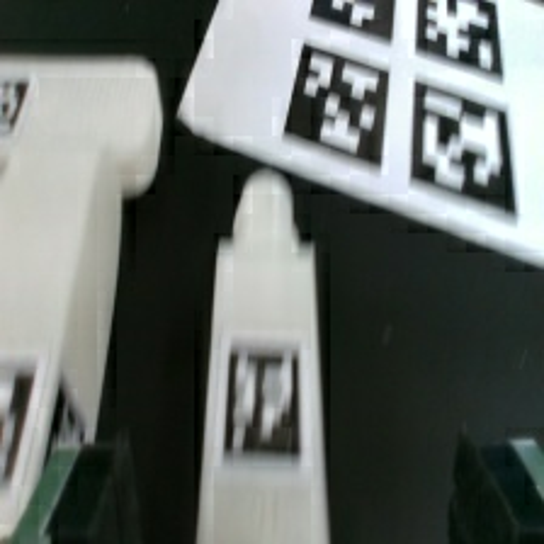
How far from the camera would you say pixel (375,370) is? Give it in centimeters.
Answer:
Estimated at 14.2 cm.
Identify the one closer to the camera: pixel (307,197) or pixel (273,377).
Answer:
Pixel (273,377) is nearer the lens.
Depth reading at pixel (115,268)? Give it in centimeters.
Answer:
14.7 cm.
Please report the distance between the lens and pixel (299,256). Give it in centimeters.
Answer:
12.2 cm.
How do pixel (503,144) and pixel (193,304) compare, which is closer to the camera?
Answer:
Pixel (193,304), I think.
